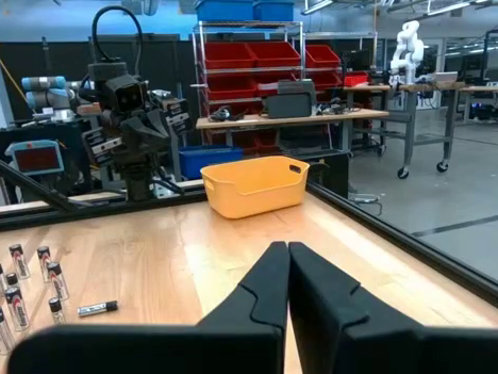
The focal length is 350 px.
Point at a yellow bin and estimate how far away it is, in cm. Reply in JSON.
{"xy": [270, 191], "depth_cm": 65.5}
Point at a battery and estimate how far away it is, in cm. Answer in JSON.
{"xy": [13, 293], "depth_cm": 36.4}
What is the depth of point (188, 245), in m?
0.555
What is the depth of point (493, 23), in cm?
499.7
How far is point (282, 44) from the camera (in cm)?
363.3
